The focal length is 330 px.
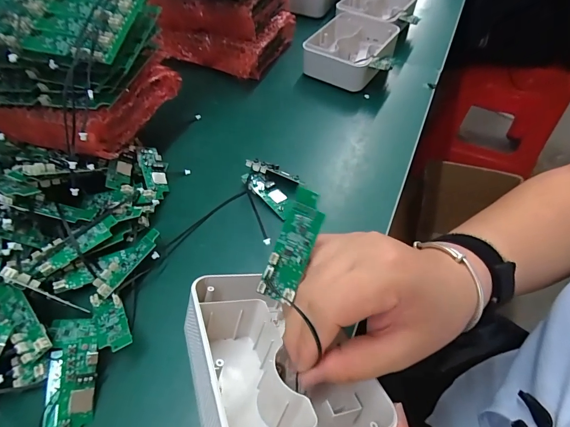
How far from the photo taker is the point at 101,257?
1.020ft

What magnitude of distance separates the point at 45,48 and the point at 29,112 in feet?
0.259

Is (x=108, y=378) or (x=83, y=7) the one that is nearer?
(x=108, y=378)

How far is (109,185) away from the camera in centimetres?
34.1

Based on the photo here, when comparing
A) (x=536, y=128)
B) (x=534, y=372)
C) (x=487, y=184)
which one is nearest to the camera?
(x=534, y=372)

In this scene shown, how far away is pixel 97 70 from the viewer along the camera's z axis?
0.298 m

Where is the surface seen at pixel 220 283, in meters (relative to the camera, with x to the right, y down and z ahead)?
(-0.047, 0.051, 0.242)

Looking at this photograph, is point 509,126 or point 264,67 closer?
point 264,67

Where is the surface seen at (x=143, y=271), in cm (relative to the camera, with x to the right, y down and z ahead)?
(-12.7, 5.3, 30.0)

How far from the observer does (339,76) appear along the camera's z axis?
45.3 cm

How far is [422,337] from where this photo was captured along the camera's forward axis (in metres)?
0.189

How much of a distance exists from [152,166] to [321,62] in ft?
0.868

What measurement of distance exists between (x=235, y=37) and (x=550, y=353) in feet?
1.558

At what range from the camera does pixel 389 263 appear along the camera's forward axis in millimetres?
179

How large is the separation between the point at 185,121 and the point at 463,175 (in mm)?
780

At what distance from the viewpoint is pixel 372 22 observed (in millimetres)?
497

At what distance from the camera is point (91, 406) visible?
24.6 cm

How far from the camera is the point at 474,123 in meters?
1.391

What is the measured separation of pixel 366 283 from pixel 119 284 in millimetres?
219

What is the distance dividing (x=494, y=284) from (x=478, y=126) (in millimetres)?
1403

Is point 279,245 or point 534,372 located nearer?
point 279,245

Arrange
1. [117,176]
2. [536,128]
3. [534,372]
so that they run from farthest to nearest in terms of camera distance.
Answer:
[536,128] > [117,176] > [534,372]

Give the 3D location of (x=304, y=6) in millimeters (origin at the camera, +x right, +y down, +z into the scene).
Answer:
(33, -356, 572)
